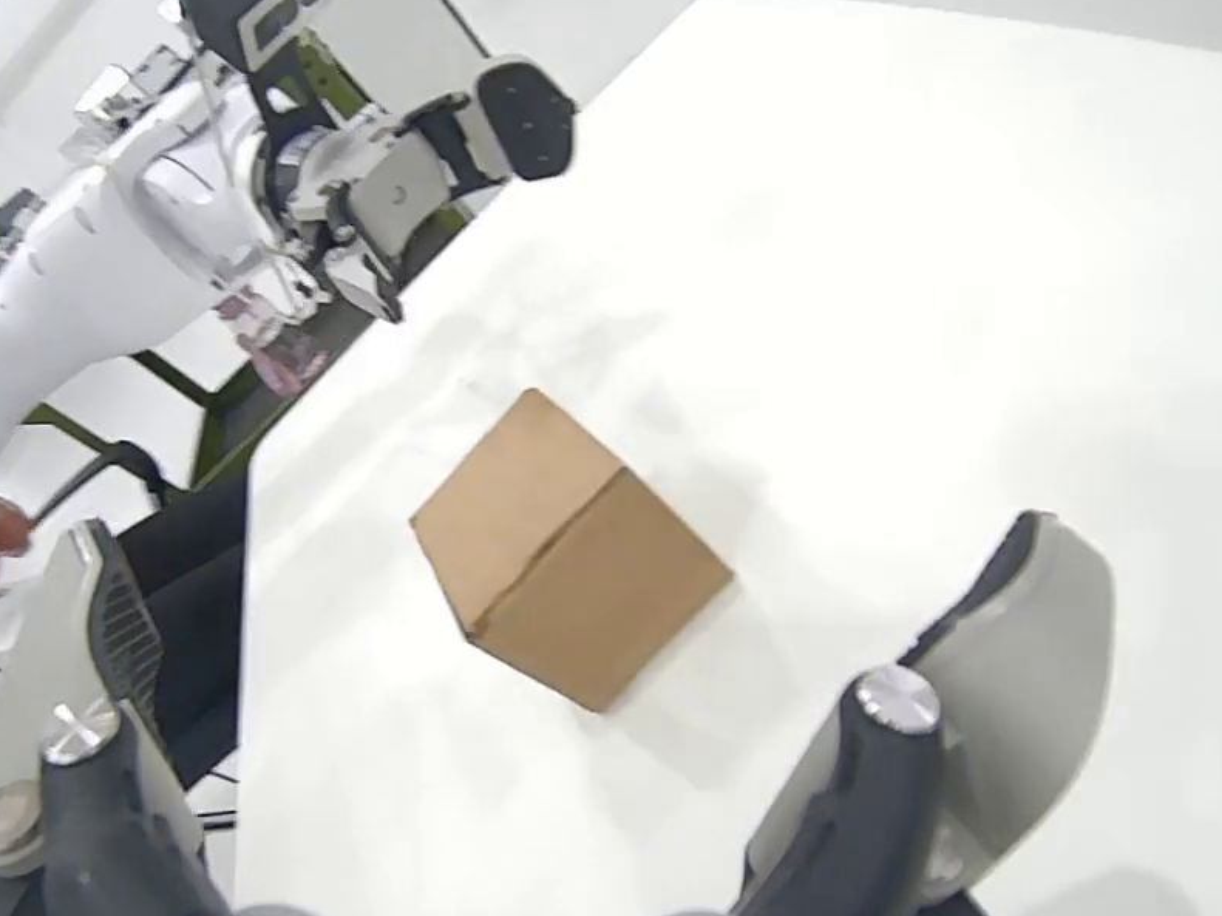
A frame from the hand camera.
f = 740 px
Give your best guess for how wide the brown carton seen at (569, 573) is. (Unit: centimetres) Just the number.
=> 11.1
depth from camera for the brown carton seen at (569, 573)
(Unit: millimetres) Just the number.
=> 265
